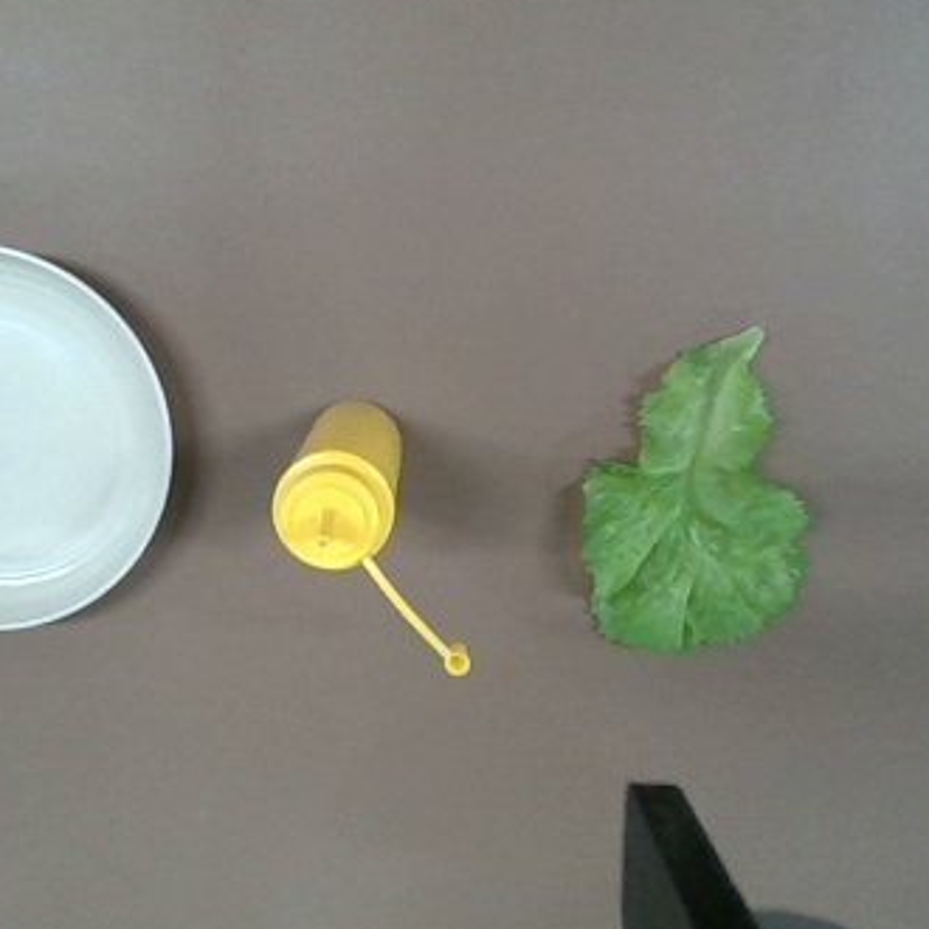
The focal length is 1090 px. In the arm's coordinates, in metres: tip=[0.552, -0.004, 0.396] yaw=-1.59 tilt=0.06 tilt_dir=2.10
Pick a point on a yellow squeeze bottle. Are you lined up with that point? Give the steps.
Yellow squeeze bottle: pixel (339, 485)
Spot straight below the gripper: (397, 419)
Gap right in the picture ≈ -0.018 m
Gap up in the picture ≈ -0.005 m
Picture right, in the arm's axes = (cos(yaw), sin(yaw)) = (cos(-1.59), sin(-1.59)) = (-0.019, -1.000)
Picture up, in the arm's axes = (-sin(yaw), cos(yaw)) = (1.000, -0.019)
Move = gap right × picture right + gap up × picture up = -0.018 × (-0.019, -1.000) + (-0.005) × (1.000, -0.019) = (-0.005, 0.018) m
Target = tip + move = (0.552, -0.004) + (-0.005, 0.018) = (0.547, 0.014) m
Distance to move = √((-0.005)² + 0.018²) = 0.019 m
Lined up (within 0.02 m)? 0.019 < 0.02, so yes
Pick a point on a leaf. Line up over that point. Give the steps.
Leaf: pixel (691, 547)
Spot straight below the gripper: (397, 419)
Gap right in the picture ≈ 0.146 m
Gap up in the picture ≈ -0.066 m
Picture right, in the arm's axes = (cos(yaw), sin(yaw)) = (cos(-1.59), sin(-1.59)) = (-0.019, -1.000)
Picture up, in the arm's axes = (-sin(yaw), cos(yaw)) = (1.000, -0.019)
Move = gap right × picture right + gap up × picture up = 0.146 × (-0.019, -1.000) + (-0.066) × (1.000, -0.019) = (-0.069, -0.145) m
Target = tip + move = (0.552, -0.004) + (-0.069, -0.145) = (0.483, -0.149) m
Distance to move = √((-0.069)² + (-0.145)²) = 0.161 m
Lined up before the move (within 0.02 m)? 0.161 ≥ 0.02, so no
